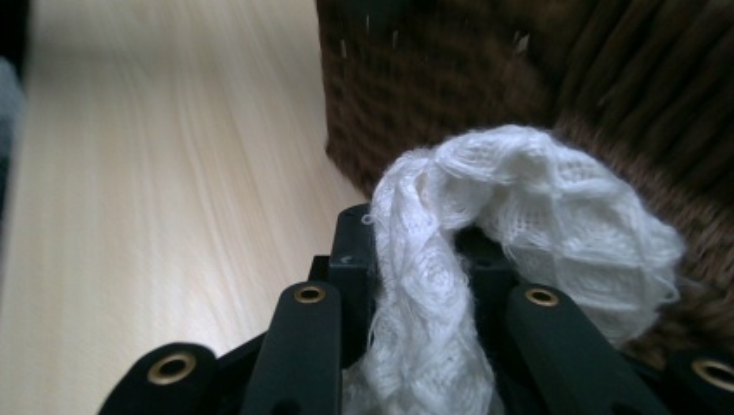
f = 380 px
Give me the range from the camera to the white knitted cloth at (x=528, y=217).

7.7 centimeters.

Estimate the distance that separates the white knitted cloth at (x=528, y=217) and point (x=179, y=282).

13.4 centimeters.

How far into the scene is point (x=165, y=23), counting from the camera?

25.8 centimeters.

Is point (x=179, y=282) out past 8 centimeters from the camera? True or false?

True.

